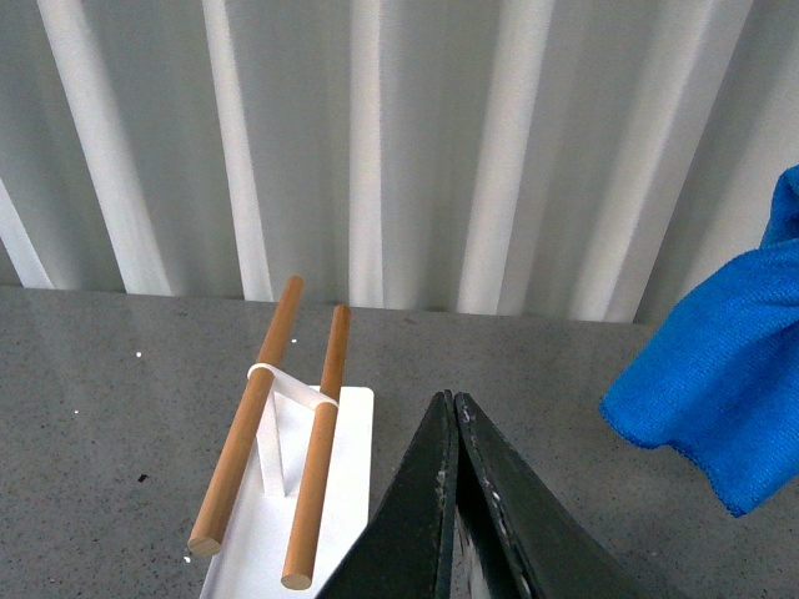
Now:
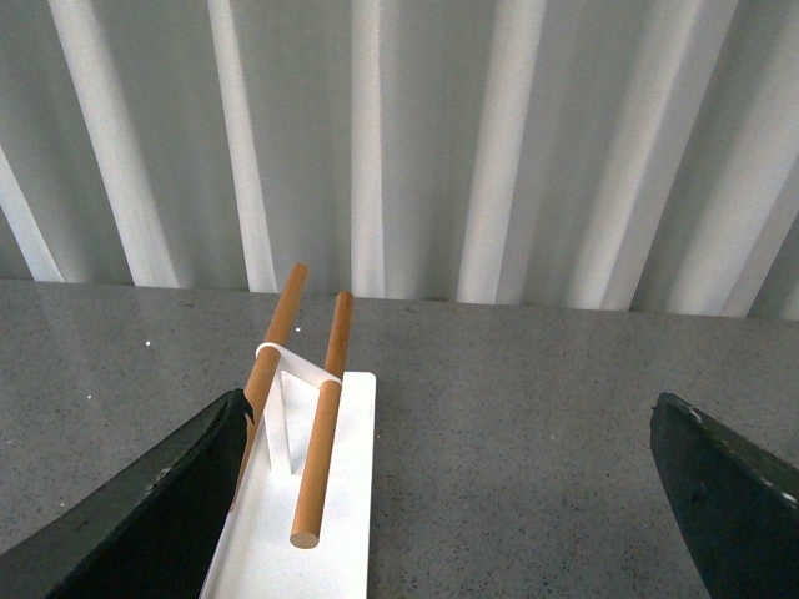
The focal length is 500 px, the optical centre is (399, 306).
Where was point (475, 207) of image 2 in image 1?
[476, 216]
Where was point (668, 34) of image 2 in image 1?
[678, 41]
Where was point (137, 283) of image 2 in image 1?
[129, 291]
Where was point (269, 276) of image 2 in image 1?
[264, 284]
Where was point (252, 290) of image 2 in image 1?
[247, 298]
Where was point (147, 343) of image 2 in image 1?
[138, 354]
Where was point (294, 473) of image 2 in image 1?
[287, 495]
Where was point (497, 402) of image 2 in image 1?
[499, 419]
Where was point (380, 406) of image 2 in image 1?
[377, 422]
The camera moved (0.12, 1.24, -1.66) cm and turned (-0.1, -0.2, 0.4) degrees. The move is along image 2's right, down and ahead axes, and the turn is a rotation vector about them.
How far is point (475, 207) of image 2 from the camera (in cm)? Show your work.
Match in image 1: (476, 216)
Lens distortion: small
Without the rotation = (476, 216) rotated by (0.1, 0.2, -0.4) degrees = (477, 215)
Parallax in y = 215 − 207 = 8 px, too small to triangulate
Depth by eye ≈ 60.6 cm
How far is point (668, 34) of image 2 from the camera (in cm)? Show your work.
Match in image 1: (678, 41)
Lens distortion: small
Without the rotation = (678, 41) rotated by (0.1, 0.2, -0.4) degrees = (679, 37)
Parallax in x = 679 − 668 = 11 px
Pixels from centre = 679 − 399 = 280 px
Depth = (focal length × move right − pixels from centre × move ahead) ÷ parallax = (500 × 0.12 − 280 × (-1.66)) ÷ 11 = (60 − (-464.8)) ÷ 11 = 524.8 ÷ 11 = 47.7 cm
